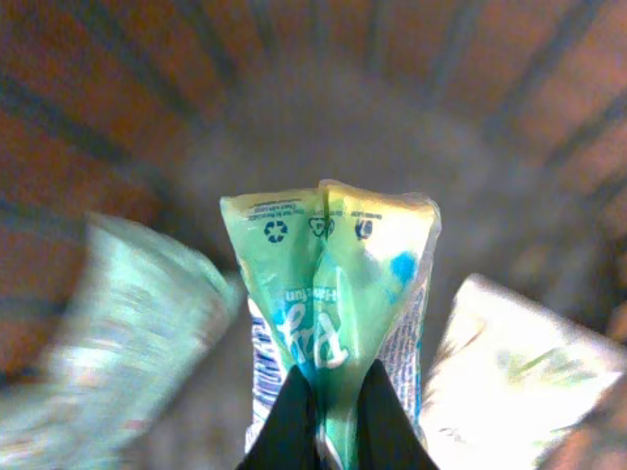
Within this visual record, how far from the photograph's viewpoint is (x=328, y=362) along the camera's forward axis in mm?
85

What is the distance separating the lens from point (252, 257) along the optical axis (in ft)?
0.31

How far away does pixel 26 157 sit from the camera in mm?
147

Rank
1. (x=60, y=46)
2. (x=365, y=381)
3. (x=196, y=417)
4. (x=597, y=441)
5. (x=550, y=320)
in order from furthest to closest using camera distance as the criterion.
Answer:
1. (x=196, y=417)
2. (x=550, y=320)
3. (x=597, y=441)
4. (x=60, y=46)
5. (x=365, y=381)

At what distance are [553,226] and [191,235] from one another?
7.30 inches

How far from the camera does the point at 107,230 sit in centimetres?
16.8

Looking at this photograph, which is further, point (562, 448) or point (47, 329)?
point (47, 329)

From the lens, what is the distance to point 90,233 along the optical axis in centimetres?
19.0

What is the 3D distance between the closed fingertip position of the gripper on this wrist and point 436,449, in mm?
105

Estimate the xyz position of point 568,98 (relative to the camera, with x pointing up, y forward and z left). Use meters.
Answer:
(0.055, 0.164, -0.103)

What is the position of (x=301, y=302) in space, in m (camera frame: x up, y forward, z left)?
(-0.014, 0.090, 0.002)

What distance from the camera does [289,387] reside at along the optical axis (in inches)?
3.15

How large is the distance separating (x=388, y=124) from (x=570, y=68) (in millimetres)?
89

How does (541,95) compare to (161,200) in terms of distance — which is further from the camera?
(161,200)

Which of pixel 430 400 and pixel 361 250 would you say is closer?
pixel 361 250

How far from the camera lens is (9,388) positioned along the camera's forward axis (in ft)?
0.58

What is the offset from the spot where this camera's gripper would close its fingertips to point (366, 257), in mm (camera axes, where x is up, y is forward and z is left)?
(29, -6, -6)

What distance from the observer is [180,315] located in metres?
0.19

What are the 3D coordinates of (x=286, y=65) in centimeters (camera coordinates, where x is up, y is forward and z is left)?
(8.7, 21.9, 1.3)

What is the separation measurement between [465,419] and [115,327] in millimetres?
146

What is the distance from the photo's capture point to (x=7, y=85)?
12.9 cm

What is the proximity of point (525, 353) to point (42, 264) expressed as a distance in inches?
8.05

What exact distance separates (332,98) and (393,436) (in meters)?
0.19

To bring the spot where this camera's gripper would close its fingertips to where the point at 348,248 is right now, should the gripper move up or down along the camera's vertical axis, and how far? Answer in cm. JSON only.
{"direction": "up", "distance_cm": 3.1}

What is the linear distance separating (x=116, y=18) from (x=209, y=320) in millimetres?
126

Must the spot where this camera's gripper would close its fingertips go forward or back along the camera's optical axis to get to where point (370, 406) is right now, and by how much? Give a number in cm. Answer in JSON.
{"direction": "back", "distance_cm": 2.3}

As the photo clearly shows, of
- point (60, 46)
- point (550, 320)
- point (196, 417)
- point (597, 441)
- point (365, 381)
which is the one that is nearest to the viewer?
point (365, 381)
